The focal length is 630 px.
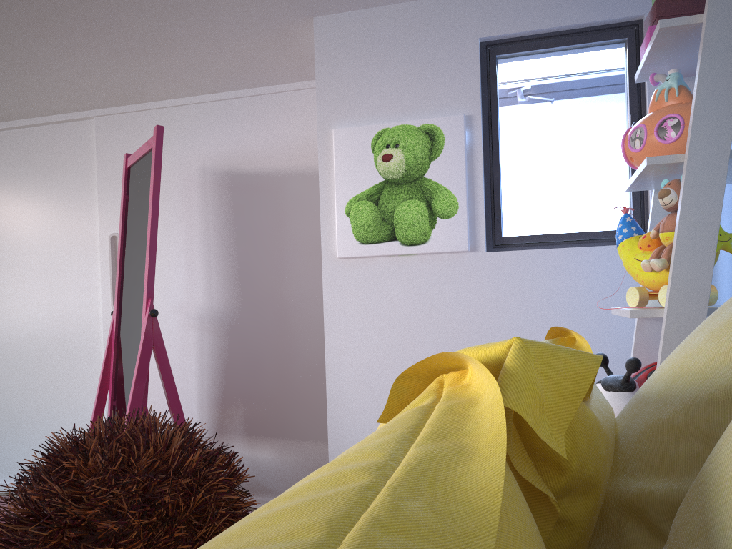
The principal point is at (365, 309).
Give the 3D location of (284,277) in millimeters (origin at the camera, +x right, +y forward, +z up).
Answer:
(-340, 2631, 134)

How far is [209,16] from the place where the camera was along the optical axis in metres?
2.20

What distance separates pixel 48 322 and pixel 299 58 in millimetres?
1699

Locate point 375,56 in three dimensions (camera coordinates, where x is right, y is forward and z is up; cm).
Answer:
(3, 213, 85)

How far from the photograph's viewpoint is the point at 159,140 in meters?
2.17

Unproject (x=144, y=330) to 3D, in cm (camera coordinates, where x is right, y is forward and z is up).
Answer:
(-74, 211, -7)

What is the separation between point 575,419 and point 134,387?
1870 millimetres

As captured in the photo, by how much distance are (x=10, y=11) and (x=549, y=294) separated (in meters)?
2.08

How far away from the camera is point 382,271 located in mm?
2141

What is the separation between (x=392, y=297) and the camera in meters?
2.13

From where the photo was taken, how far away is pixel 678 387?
56 cm

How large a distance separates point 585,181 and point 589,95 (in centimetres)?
27

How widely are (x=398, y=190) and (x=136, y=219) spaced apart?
3.28 feet

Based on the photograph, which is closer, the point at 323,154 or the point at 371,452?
the point at 371,452

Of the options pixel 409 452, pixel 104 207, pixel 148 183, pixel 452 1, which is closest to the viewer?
pixel 409 452

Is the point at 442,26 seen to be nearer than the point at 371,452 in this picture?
No

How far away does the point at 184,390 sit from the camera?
2.77 meters

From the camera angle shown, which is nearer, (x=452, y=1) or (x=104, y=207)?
(x=452, y=1)

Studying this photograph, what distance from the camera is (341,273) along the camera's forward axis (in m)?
2.18

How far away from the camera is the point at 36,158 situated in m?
2.98

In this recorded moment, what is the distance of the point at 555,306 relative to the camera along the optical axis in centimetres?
199

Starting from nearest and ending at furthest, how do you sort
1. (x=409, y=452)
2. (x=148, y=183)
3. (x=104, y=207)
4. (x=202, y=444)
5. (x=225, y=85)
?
(x=409, y=452)
(x=202, y=444)
(x=148, y=183)
(x=225, y=85)
(x=104, y=207)

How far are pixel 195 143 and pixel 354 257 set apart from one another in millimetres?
1048
